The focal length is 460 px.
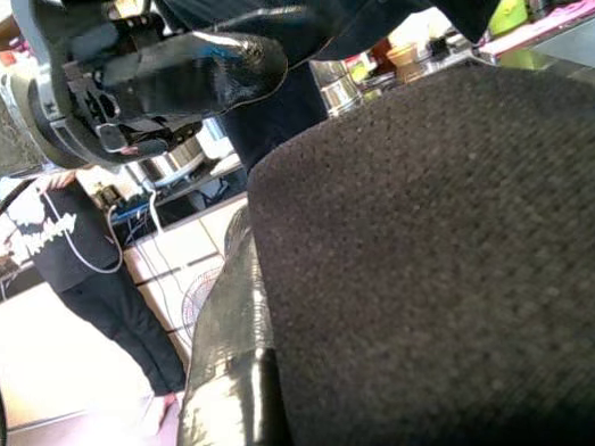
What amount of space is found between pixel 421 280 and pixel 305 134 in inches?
1.09

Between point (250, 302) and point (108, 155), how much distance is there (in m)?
0.191

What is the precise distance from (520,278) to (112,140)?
0.659 feet

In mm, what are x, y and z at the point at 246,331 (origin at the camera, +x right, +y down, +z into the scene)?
(-8, 16, 69)

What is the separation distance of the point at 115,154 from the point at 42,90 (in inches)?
1.68

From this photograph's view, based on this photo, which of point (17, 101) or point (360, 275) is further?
point (17, 101)

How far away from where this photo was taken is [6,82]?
234 mm

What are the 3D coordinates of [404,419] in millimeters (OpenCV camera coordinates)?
(15, 27, 63)

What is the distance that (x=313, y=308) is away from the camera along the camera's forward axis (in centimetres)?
7.1

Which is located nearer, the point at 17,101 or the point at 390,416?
the point at 390,416

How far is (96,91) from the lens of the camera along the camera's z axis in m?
0.201

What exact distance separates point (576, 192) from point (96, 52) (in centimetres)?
20.1

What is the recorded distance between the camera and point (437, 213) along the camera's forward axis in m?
0.069

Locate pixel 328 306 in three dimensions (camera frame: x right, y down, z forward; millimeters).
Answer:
(5, 13, 71)

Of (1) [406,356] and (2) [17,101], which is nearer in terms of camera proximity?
(1) [406,356]

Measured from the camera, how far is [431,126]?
0.068 m

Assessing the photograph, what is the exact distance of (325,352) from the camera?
7.0cm

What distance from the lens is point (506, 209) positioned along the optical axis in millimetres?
66

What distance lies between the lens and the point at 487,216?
0.067 meters

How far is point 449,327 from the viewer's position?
0.064 meters
